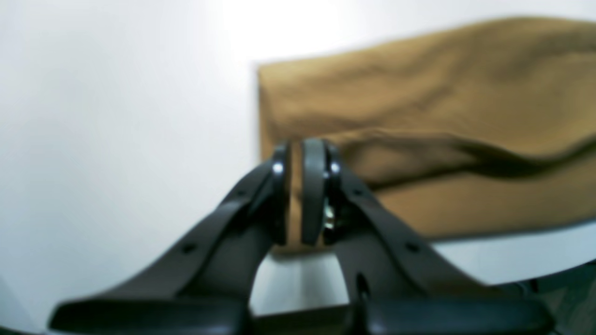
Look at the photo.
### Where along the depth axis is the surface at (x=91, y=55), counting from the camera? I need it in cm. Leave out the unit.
19.1

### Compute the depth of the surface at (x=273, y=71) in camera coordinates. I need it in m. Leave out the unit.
0.193

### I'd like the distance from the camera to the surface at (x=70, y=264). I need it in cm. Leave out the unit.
19.4

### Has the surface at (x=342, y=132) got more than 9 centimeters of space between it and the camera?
yes

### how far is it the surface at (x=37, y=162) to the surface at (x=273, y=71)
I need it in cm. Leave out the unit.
19.6

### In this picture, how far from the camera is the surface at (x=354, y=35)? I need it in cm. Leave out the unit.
19.4

